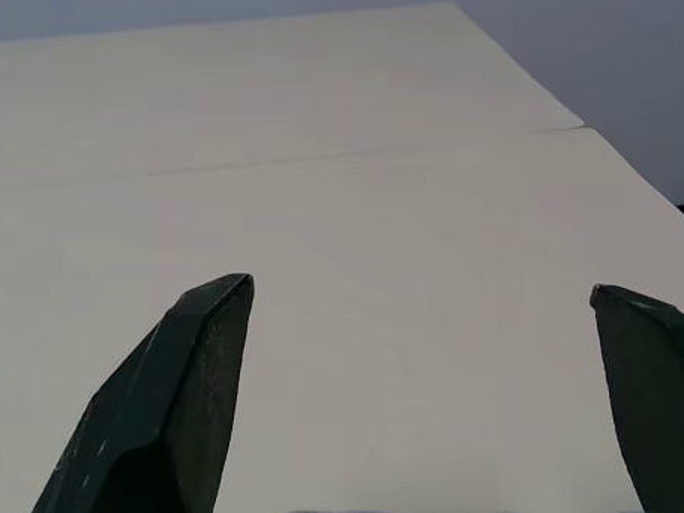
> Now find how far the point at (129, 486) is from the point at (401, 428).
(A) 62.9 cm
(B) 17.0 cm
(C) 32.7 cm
B
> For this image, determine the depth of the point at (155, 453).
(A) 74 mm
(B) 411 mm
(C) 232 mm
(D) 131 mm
A
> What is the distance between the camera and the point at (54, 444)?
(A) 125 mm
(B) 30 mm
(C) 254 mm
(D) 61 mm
C
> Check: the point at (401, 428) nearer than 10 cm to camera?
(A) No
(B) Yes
A
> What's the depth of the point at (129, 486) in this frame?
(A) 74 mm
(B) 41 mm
A
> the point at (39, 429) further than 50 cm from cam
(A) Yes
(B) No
B
